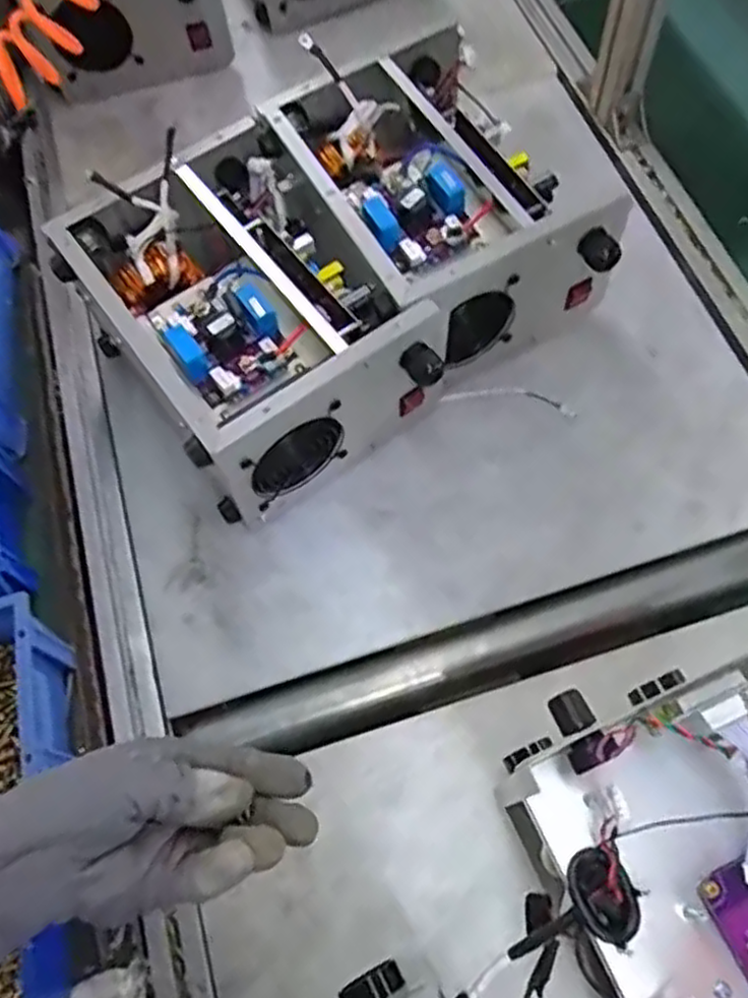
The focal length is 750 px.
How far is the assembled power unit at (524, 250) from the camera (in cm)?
70.1
